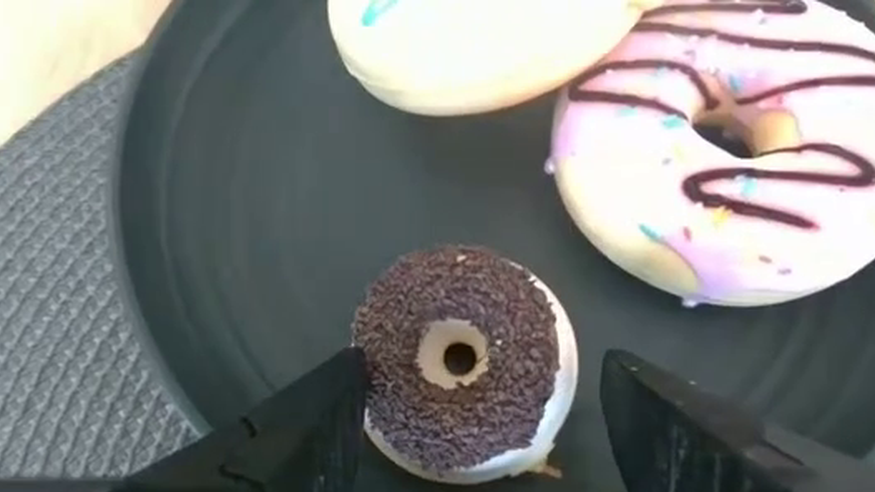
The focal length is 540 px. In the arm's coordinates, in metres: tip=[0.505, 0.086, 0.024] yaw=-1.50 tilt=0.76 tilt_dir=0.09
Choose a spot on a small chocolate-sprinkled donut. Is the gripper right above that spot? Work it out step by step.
Small chocolate-sprinkled donut: pixel (465, 383)
Spot straight below the gripper: (486, 391)
Gap right in the picture ≈ -0.005 m
Gap up in the picture ≈ 0.000 m
Picture right, in the arm's axes = (cos(yaw), sin(yaw)) = (cos(-1.50), sin(-1.50)) = (0.071, -0.997)
Picture up, in the arm's axes = (-sin(yaw), cos(yaw)) = (0.997, 0.071)
Move = gap right × picture right + gap up × picture up = -0.005 × (0.071, -0.997) + 0.000 × (0.997, 0.071) = (0.000, 0.005) m
Goal = tip + move = (0.505, 0.086) + (0.000, 0.005) = (0.505, 0.091) m
Length of the move = √(0.000² + 0.005²) = 0.005 m
Lined up (within 0.02 m)? 0.005 < 0.02, so yes
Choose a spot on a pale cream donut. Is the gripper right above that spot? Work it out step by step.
Pale cream donut: pixel (479, 40)
Spot straight below the gripper: (486, 391)
Gap right in the picture ≈ -0.001 m
Gap up in the picture ≈ 0.069 m
Picture right, in the arm's axes = (cos(yaw), sin(yaw)) = (cos(-1.50), sin(-1.50)) = (0.071, -0.997)
Picture up, in the arm's axes = (-sin(yaw), cos(yaw)) = (0.997, 0.071)
Move = gap right × picture right + gap up × picture up = -0.001 × (0.071, -0.997) + 0.069 × (0.997, 0.071) = (0.069, 0.006) m
Goal = tip + move = (0.505, 0.086) + (0.069, 0.006) = (0.574, 0.092) m
Length of the move = √(0.069² + 0.006²) = 0.069 m
Lined up (within 0.02 m)? 0.069 ≥ 0.02, so no
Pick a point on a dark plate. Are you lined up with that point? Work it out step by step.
Dark plate: pixel (219, 250)
Spot straight below the gripper: (486, 391)
Gap right in the picture ≈ -0.065 m
Gap up in the picture ≈ 0.039 m
Picture right, in the arm's axes = (cos(yaw), sin(yaw)) = (cos(-1.50), sin(-1.50)) = (0.071, -0.997)
Picture up, in the arm's axes = (-sin(yaw), cos(yaw)) = (0.997, 0.071)
Move = gap right × picture right + gap up × picture up = -0.065 × (0.071, -0.997) + 0.039 × (0.997, 0.071) = (0.034, 0.068) m
Goal = tip + move = (0.505, 0.086) + (0.034, 0.068) = (0.539, 0.154) m
Length of the move = √(0.034² + 0.068²) = 0.076 m
Lined up (within 0.02 m)? 0.076 ≥ 0.02, so no
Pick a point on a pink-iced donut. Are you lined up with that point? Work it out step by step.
Pink-iced donut: pixel (743, 142)
Spot straight below the gripper: (486, 391)
Gap right in the picture ≈ 0.069 m
Gap up in the picture ≈ 0.066 m
Picture right, in the arm's axes = (cos(yaw), sin(yaw)) = (cos(-1.50), sin(-1.50)) = (0.071, -0.997)
Picture up, in the arm's axes = (-sin(yaw), cos(yaw)) = (0.997, 0.071)
Move = gap right × picture right + gap up × picture up = 0.069 × (0.071, -0.997) + 0.066 × (0.997, 0.071) = (0.071, -0.064) m
Goal = tip + move = (0.505, 0.086) + (0.071, -0.064) = (0.576, 0.022) m
Length of the move = √(0.071² + (-0.064)²) = 0.096 m
Lined up (within 0.02 m)? 0.096 ≥ 0.02, so no
